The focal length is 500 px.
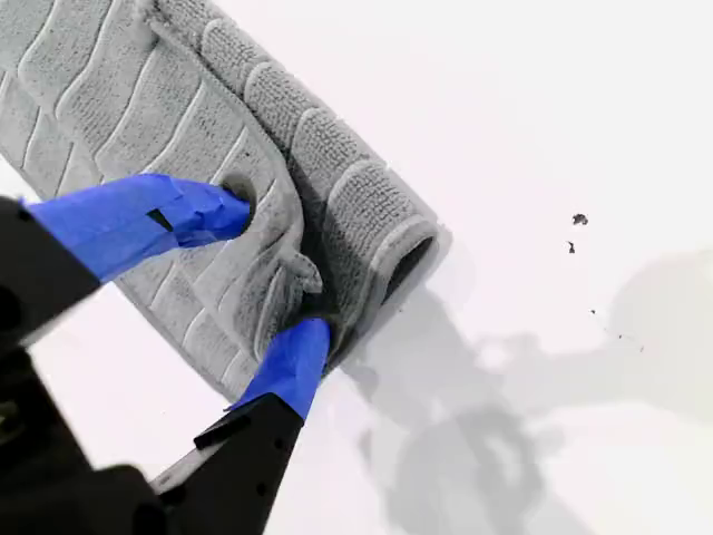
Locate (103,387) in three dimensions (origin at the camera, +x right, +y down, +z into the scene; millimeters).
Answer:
(-137, 64, 269)

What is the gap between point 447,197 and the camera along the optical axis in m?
0.152

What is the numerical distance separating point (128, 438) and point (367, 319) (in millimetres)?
185

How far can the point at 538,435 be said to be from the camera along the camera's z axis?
0.533 feet

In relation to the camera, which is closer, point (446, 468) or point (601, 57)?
point (601, 57)

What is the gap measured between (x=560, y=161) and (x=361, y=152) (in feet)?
0.182

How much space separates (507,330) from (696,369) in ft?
0.164

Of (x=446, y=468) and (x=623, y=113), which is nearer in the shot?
(x=623, y=113)

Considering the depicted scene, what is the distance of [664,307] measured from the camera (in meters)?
0.135

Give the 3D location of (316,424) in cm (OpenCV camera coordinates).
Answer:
(-1.8, 6.4, 20.6)

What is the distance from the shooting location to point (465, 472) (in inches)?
7.05

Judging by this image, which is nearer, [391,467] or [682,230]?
[682,230]

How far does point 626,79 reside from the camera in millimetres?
123

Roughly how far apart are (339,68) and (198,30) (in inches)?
1.93

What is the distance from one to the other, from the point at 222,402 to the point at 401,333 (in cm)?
10.0

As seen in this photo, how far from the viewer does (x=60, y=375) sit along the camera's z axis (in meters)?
0.286

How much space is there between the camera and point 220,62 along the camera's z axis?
160 mm

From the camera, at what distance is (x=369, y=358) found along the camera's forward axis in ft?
0.605

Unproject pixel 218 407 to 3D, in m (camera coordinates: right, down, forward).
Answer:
(-0.064, 0.064, 0.229)

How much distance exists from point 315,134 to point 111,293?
15.0 cm

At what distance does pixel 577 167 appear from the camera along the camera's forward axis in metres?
0.134
